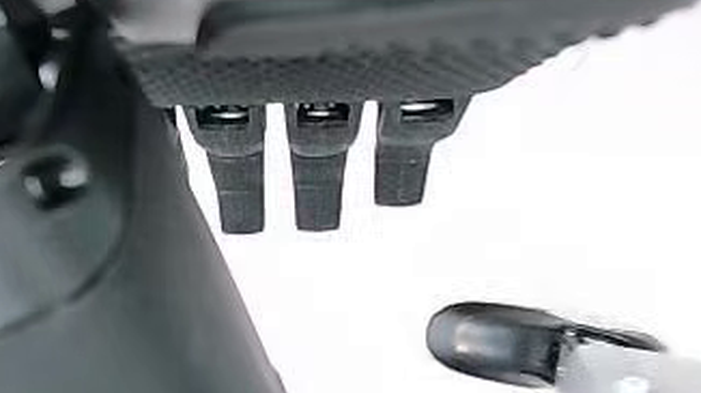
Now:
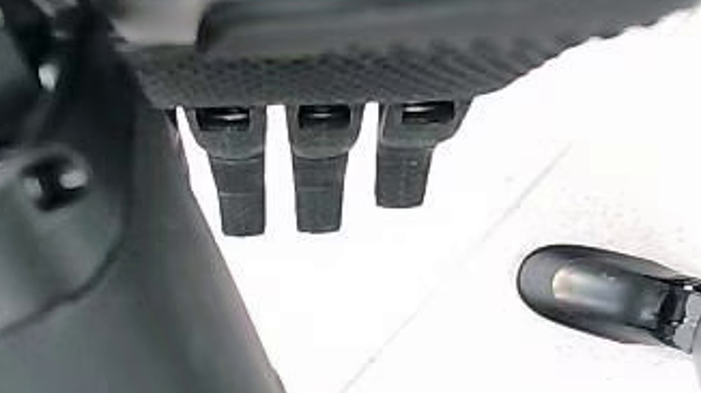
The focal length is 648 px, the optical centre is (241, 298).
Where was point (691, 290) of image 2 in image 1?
[574, 339]
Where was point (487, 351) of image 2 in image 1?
out of view
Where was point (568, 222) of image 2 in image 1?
[460, 279]
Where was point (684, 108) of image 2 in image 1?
[547, 171]
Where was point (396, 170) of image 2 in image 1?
on the gripper
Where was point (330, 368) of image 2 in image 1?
out of view
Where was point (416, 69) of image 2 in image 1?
on the gripper
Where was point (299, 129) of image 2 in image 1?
on the gripper
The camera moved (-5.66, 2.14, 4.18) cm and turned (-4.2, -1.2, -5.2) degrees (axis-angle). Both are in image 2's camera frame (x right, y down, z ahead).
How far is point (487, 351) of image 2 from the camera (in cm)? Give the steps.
In image 1: out of view, so can't triangulate
Depth by eye: about 54.9 cm
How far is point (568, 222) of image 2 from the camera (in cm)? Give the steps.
In image 1: (460, 279)
Lens distortion: small
With the camera's turn undone = (460, 279) rotated by (4.2, 1.2, 5.2) degrees = (479, 252)
Disparity in x = 479 - 568 = -89 px
Pixels from centre = 479 - 241 = 238 px
Depth = (focal length * move right - pixels from centre * move ahead) / disparity = (648 * (-5.66) - 238 * 4.18) / (-89) = (-3667.68 - 994.84) / (-89) = -4662.52 / (-89) = 52.4 cm
